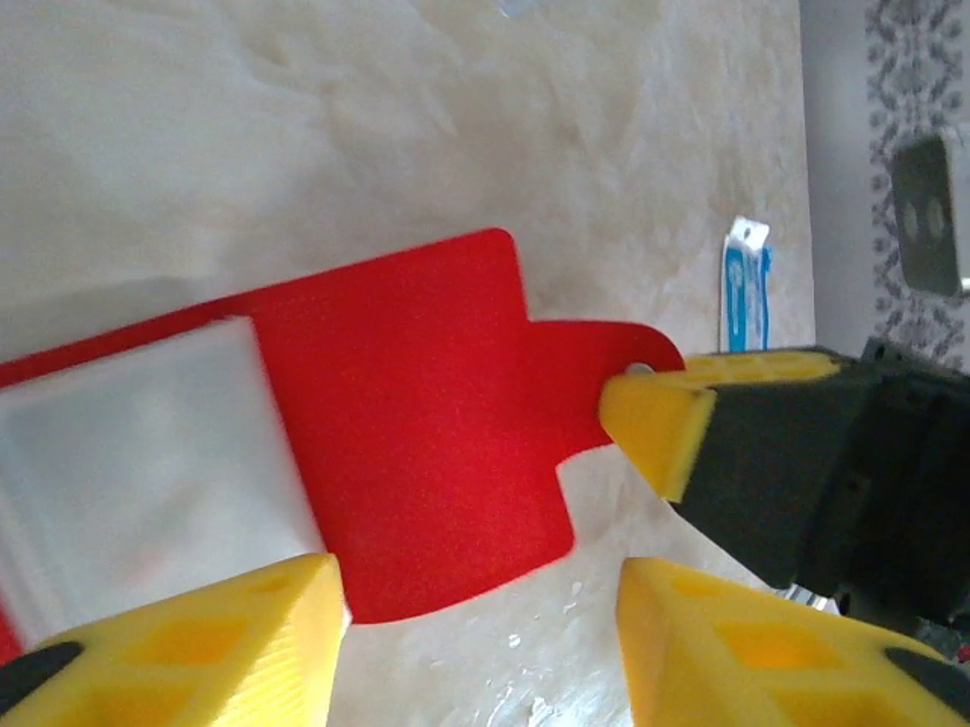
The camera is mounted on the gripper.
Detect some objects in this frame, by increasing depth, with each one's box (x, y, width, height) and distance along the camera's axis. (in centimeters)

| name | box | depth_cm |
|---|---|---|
| white translucent plastic container | [0, 320, 323, 327] | 15.1 |
| blue toothbrush package | [720, 217, 51, 136] | 42.7 |

